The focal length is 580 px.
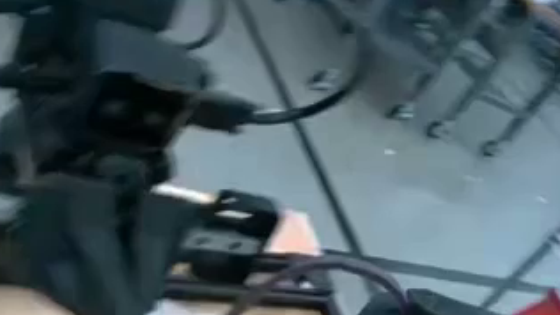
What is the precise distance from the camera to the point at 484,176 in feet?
11.547

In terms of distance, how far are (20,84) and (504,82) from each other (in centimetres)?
416.7

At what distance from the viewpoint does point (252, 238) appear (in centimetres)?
33.1

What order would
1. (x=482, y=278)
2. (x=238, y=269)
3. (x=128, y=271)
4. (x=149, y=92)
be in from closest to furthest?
(x=128, y=271) → (x=149, y=92) → (x=238, y=269) → (x=482, y=278)

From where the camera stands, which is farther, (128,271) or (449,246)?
(449,246)

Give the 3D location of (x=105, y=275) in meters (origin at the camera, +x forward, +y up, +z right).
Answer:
(0.235, -0.048, -0.070)

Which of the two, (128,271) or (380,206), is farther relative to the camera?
(380,206)

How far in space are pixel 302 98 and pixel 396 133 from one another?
647mm

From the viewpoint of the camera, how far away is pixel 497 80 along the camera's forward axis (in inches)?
154.22

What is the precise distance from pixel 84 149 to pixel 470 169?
136.78 inches

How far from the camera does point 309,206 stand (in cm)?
231.8

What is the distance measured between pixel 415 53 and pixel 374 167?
0.837 metres

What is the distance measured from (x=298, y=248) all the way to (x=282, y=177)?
63.02 inches

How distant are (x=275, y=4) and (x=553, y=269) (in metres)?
2.488

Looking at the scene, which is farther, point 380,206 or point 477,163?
point 477,163

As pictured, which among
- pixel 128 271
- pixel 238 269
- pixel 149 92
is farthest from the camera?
pixel 238 269

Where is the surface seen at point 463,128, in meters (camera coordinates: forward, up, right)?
(3.890, 0.202, 1.271)

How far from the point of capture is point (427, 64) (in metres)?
3.337

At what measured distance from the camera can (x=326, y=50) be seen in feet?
12.451

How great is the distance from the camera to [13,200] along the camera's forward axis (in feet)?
0.874

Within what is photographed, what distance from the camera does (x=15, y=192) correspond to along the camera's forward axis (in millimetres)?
266

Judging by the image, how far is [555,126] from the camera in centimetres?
502.2

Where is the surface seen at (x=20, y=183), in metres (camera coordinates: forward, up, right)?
(0.269, -0.012, -0.115)
